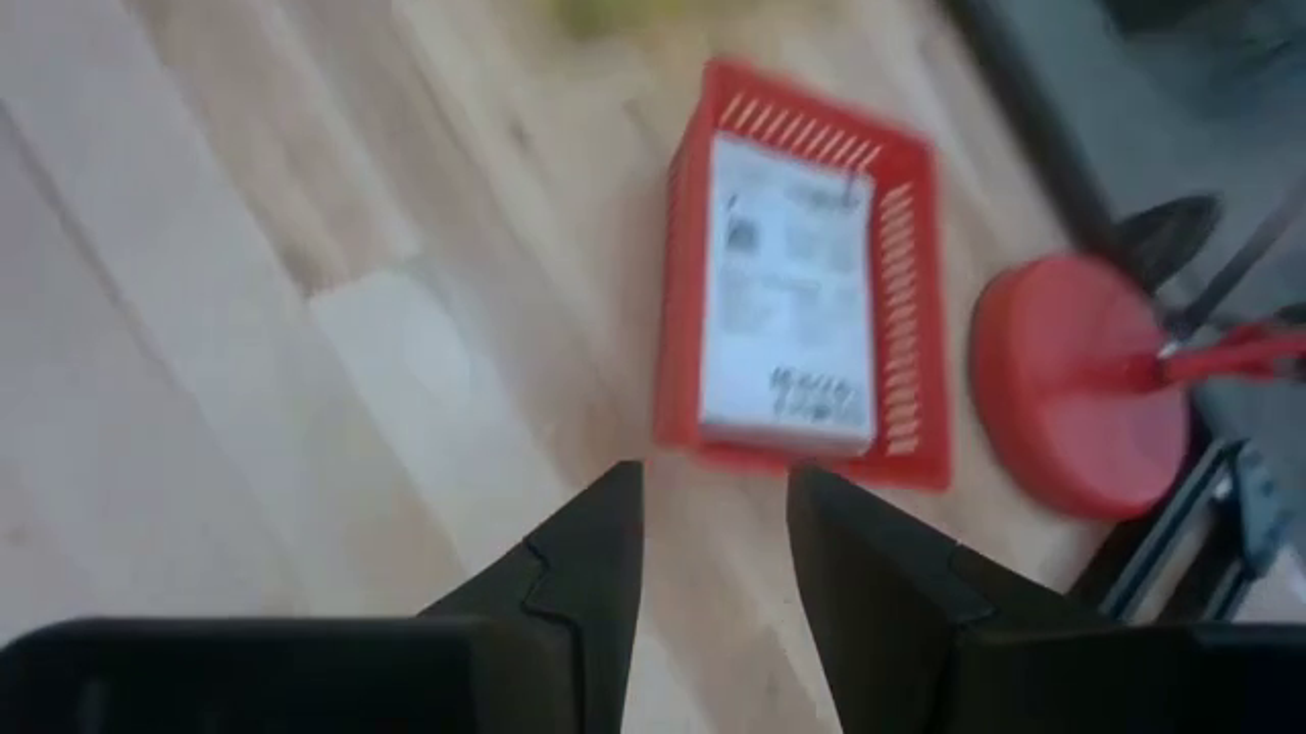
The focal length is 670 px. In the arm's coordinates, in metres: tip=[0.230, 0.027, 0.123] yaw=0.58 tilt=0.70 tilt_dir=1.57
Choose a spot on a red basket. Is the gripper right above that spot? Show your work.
Red basket: at (756, 109)
Going straight down, the gripper lands at: (518, 498)
Offset right in the image ≈ 0.077 m
Offset up in the image ≈ 0.153 m
Image right, in the arm's axes = (cos(yaw), sin(yaw)) = (cos(0.58), sin(0.58)) = (0.836, 0.548)
Image up, in the arm's axes = (-sin(yaw), cos(yaw)) = (-0.548, 0.836)
Move = offset right × image right + offset up × image up = 0.077 × (0.836, 0.548) + 0.153 × (-0.548, 0.836) = (-0.019, 0.170) m
Target = tip + move = (0.230, 0.027) + (-0.019, 0.170) = (0.211, 0.197) m
Distance to move = √((-0.019)² + 0.170²) = 0.171 m
Lined up (within 0.02 m)? 0.171 ≥ 0.02, so no
